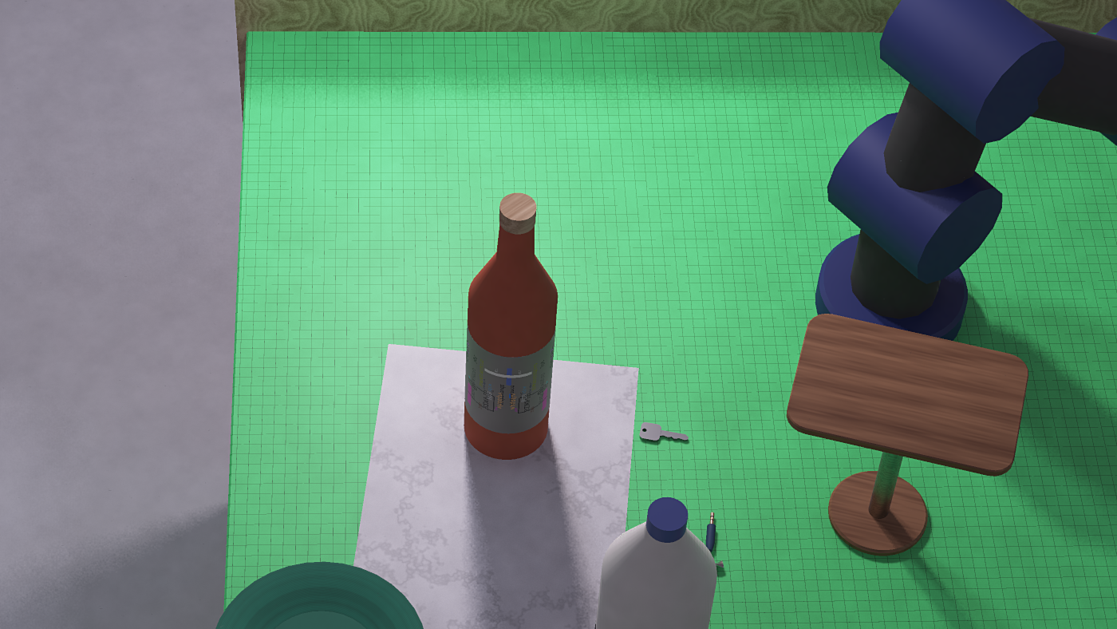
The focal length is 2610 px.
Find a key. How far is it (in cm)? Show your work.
Location: (657, 433)
Endpoints: (640, 430), (688, 438)
Span in pixels = √((688 - 640)² + (438 - 430)²) = 49 px
Real span ≈ 4.4 cm
Depth = focal length × real span / span in pixels = 2610 × 4.4 / 49 = 234.4 cm
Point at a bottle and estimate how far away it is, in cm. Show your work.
Location: (510, 341)
Endpoints: (467, 324), (555, 327)
Span in pixels = √((555 - 467)² + (327 - 324)²) = 88 px
Real span ≈ 7.5 cm
Depth = focal length × real span / span in pixels = 2610 × 7.5 / 88 = 222.4 cm
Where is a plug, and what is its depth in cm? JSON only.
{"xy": [711, 533], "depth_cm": 228.3}
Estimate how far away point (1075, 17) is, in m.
2.684
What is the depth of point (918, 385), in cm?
217.2
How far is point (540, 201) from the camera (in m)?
2.522
